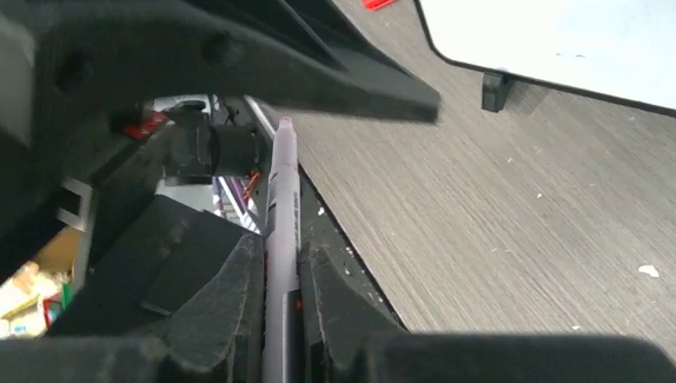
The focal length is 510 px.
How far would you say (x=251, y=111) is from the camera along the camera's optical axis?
62.7 centimetres

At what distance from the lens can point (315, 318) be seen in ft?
0.292

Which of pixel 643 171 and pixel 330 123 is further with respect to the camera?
pixel 330 123

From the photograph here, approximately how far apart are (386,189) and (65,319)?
14.20 inches

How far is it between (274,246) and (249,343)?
5.1 cm

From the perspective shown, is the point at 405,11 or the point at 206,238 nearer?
the point at 206,238

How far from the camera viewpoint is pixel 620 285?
0.350m

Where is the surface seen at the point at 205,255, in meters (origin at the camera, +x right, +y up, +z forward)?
(-0.050, -0.024, 0.189)

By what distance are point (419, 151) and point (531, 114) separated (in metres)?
0.102

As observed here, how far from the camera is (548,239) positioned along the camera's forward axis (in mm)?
382

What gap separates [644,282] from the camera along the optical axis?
13.37 inches

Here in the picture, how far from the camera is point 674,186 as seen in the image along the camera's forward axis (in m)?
0.327

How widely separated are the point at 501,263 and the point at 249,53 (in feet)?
1.128

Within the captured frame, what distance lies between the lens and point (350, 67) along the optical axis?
138 millimetres

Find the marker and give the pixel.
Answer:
(283, 192)

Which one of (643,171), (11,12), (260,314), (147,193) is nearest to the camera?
(11,12)

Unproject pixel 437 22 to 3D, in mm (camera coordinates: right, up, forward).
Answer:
(72, 123, 376)

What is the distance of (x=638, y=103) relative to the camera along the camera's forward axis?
314 millimetres
